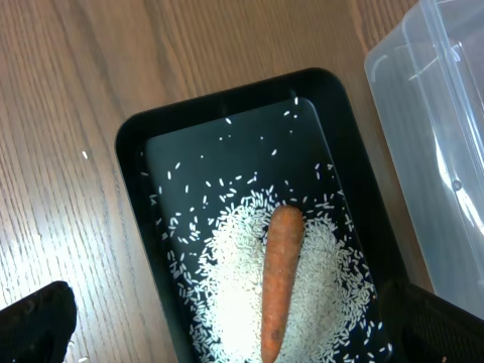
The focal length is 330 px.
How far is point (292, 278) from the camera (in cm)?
26.5
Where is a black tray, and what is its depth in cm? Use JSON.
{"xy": [180, 131], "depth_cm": 28.1}
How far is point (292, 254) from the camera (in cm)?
26.0
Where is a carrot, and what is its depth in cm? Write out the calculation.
Pixel: (286, 222)
Endpoints: (263, 282), (292, 286)
Size in pixels = √((292 - 263)² + (286 - 282)²) = 29 px
Physical size ≈ 2.3 cm
Distance = focal length × physical size / size in pixels = 330 × 2.3 / 29 = 26.2 cm
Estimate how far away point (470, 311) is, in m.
0.259
